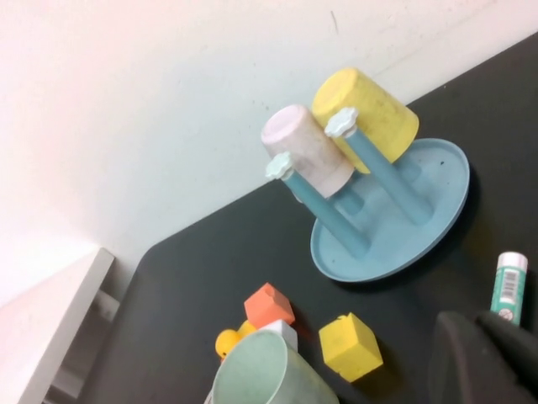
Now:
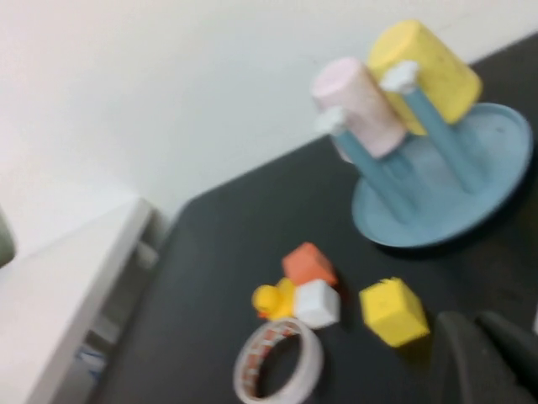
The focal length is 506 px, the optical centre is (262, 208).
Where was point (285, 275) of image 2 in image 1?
[247, 318]
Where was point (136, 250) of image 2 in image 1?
[98, 301]
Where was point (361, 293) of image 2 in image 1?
[320, 331]
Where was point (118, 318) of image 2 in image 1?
[81, 370]
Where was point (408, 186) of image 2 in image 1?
[360, 222]
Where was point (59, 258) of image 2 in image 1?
[17, 315]
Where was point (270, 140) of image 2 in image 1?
[227, 182]
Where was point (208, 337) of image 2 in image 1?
[173, 387]
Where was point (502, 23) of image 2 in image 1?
[436, 65]
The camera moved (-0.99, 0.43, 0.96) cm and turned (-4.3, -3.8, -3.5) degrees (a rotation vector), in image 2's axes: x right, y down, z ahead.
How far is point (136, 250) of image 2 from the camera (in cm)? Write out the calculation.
Match in image 1: (98, 301)
Lens distortion: small
Without the rotation = (98, 301) rotated by (4.3, 3.8, 3.5) degrees = (132, 252)
Disparity in x = 132 − 136 = -4 px, too small to triangulate
Depth by eye ≈ 101.7 cm
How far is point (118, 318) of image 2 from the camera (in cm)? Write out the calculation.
Match in image 1: (81, 370)
Lens distortion: small
Without the rotation = (81, 370) rotated by (4.3, 3.8, 3.5) degrees = (113, 316)
Disparity in x = 113 − 118 = -5 px, too small to triangulate
Depth by eye ≈ 93.3 cm
